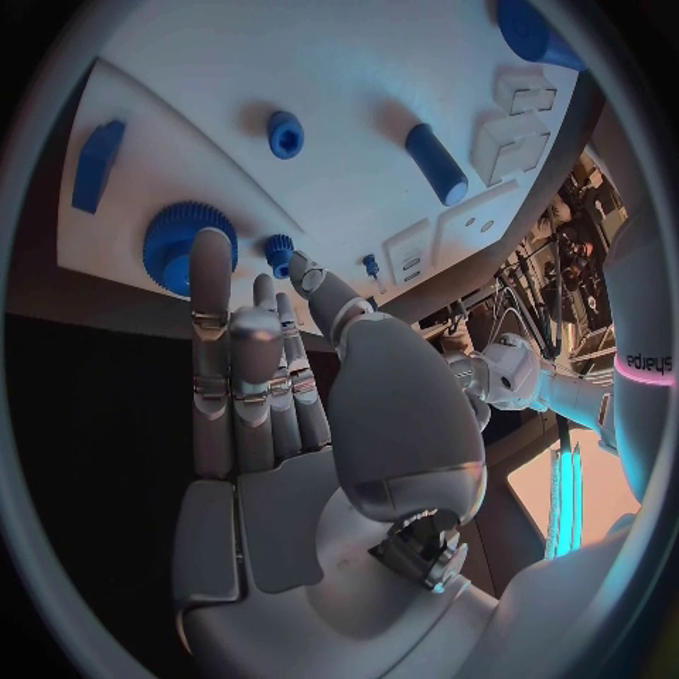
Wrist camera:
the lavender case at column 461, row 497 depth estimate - lavender case not visible
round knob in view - true
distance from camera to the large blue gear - 0.075 meters
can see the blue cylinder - true
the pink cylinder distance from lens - not found
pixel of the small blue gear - column 279, row 253
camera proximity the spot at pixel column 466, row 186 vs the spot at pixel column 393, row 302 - the spot at pixel column 466, row 186
